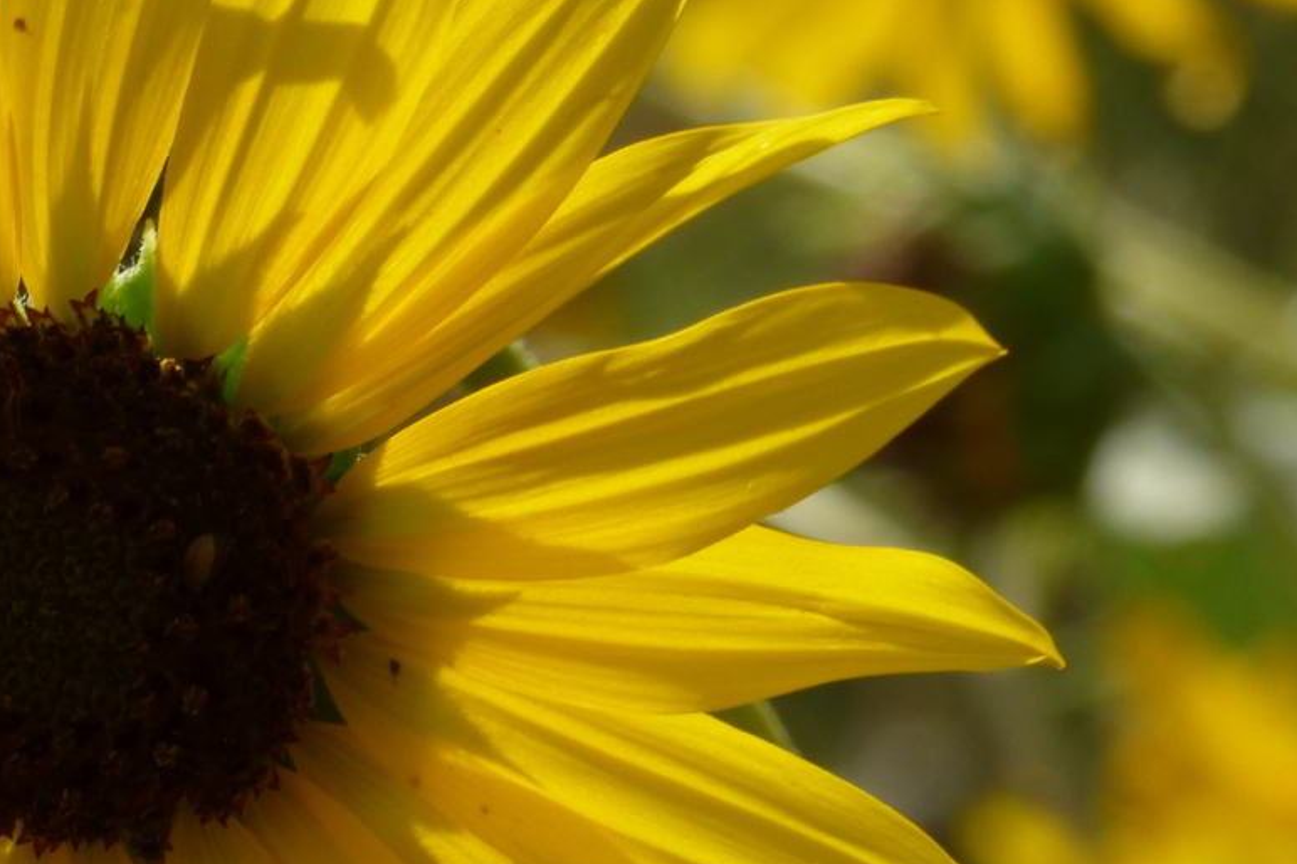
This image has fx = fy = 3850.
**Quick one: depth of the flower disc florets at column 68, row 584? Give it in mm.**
213mm.

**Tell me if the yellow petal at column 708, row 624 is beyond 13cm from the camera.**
Yes.

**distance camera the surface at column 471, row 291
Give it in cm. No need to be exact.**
19cm.

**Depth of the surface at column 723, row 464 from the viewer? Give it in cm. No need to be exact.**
18cm.

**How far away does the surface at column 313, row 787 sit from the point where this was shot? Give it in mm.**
205mm.

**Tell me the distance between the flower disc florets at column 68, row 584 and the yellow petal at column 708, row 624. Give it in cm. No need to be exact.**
4cm.

